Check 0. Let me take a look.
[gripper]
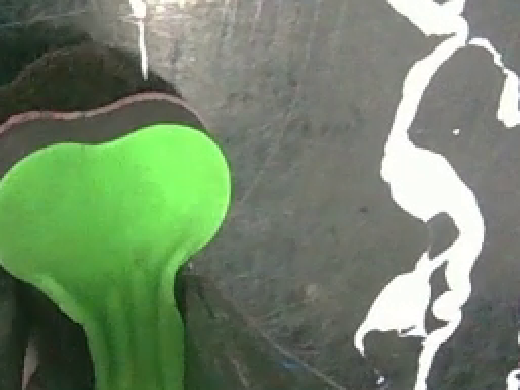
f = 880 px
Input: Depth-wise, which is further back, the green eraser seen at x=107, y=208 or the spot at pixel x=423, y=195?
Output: When the green eraser seen at x=107, y=208 and the spot at pixel x=423, y=195 are compared by camera distance, the farther is the spot at pixel x=423, y=195.
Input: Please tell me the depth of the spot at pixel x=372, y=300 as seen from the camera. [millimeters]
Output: The spot at pixel x=372, y=300 has a depth from the camera of 177 mm.
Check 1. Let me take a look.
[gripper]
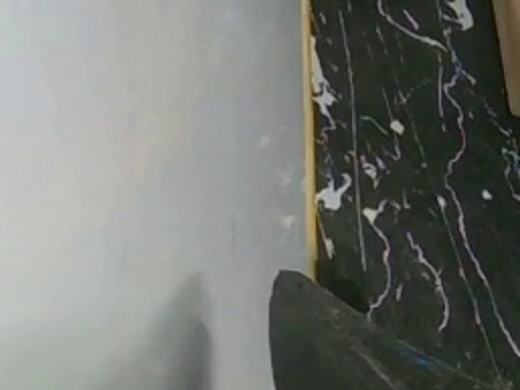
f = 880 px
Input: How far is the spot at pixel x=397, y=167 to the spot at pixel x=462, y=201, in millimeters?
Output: The spot at pixel x=462, y=201 lies at a distance from the spot at pixel x=397, y=167 of about 33 mm.
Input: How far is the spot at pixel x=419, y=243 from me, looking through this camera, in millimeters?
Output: The distance from the camera to the spot at pixel x=419, y=243 is 359 mm.
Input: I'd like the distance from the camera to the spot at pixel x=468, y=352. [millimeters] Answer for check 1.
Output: The spot at pixel x=468, y=352 appears at a camera distance of 349 mm.
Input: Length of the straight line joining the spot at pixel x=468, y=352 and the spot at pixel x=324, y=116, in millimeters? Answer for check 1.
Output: The distance from the spot at pixel x=468, y=352 to the spot at pixel x=324, y=116 is 106 mm.
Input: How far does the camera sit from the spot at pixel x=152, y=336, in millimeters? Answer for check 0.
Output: From the look of it, the spot at pixel x=152, y=336 is 133 mm from the camera.
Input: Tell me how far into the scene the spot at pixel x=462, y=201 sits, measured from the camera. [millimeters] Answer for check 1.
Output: The distance from the camera to the spot at pixel x=462, y=201 is 382 mm.
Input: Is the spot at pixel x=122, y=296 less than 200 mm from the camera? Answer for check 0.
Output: yes
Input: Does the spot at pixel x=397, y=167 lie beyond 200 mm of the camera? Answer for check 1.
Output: yes
